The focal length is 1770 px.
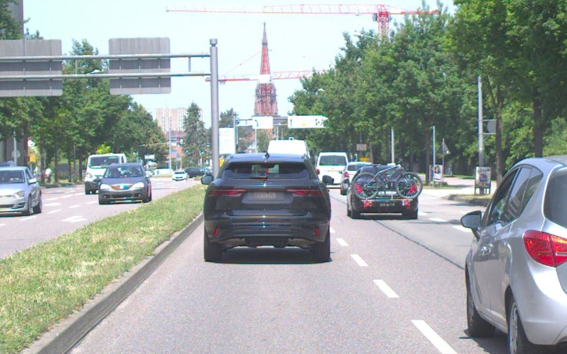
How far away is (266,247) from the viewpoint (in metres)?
26.4

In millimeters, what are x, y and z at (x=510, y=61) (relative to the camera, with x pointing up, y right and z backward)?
(3793, 7473, -58384)

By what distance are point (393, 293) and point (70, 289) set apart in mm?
4347

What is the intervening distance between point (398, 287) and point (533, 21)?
3526 cm

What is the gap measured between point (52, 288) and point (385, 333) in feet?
11.8

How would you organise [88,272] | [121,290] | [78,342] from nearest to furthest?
1. [78,342]
2. [121,290]
3. [88,272]

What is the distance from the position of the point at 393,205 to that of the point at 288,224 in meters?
19.5

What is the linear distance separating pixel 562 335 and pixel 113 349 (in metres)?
4.21

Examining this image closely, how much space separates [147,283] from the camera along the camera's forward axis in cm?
2072

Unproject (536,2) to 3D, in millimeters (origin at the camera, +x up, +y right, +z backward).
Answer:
(4548, 6648, -46512)

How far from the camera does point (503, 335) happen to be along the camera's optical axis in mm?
14672

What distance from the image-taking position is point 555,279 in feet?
38.5

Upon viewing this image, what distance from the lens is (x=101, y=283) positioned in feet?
61.7

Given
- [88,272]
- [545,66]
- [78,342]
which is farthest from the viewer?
[545,66]

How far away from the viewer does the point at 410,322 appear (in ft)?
55.5

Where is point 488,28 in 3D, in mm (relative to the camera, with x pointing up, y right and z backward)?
(4888, 6752, -58539)

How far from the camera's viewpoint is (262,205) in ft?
83.9

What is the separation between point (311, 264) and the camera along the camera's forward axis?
1028 inches

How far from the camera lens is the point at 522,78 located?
58.1 metres

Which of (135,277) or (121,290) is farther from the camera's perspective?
(135,277)

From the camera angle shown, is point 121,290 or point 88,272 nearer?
point 121,290

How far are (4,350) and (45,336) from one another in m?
0.98

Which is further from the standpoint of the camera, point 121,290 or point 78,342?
point 121,290
